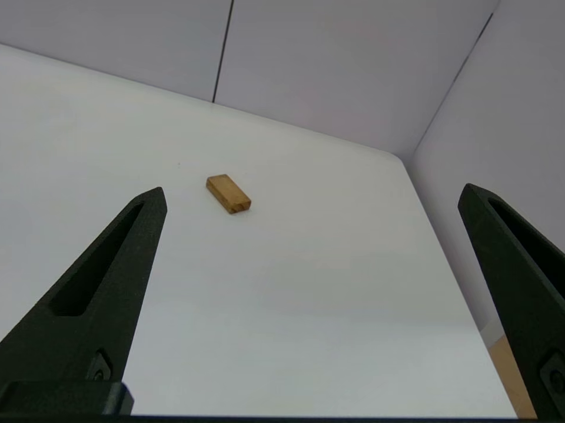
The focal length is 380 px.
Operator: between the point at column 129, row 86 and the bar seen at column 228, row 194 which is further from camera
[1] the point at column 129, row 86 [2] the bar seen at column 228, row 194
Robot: 1
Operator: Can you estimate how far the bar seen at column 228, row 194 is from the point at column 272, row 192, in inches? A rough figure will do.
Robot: 3 inches
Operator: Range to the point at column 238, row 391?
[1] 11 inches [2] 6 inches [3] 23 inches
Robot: 1
